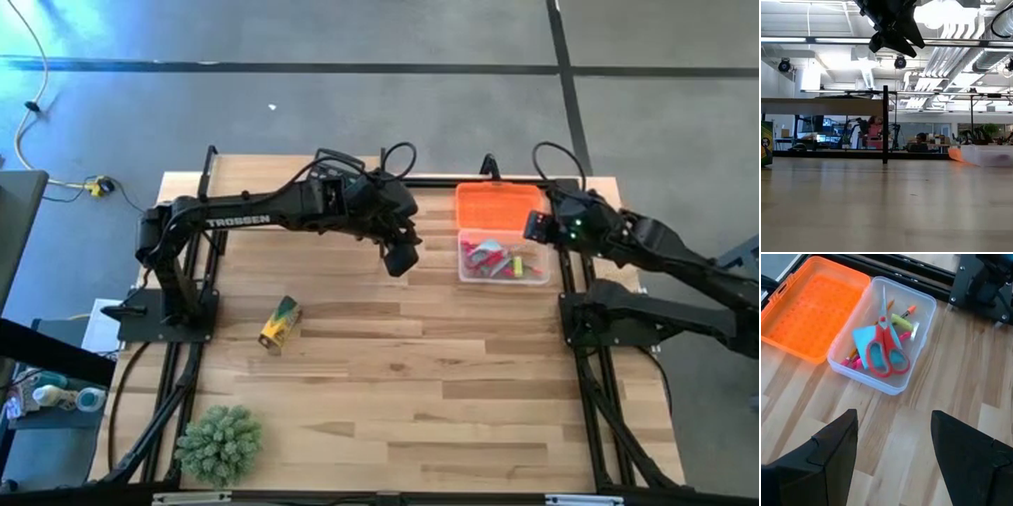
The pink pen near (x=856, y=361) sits 39 centimetres from the camera.
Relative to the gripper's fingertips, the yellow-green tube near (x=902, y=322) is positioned 4 centimetres to the right, 2 centimetres up and 35 centimetres forward.
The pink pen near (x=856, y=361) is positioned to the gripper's left.
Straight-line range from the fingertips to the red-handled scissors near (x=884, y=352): 27 centimetres.
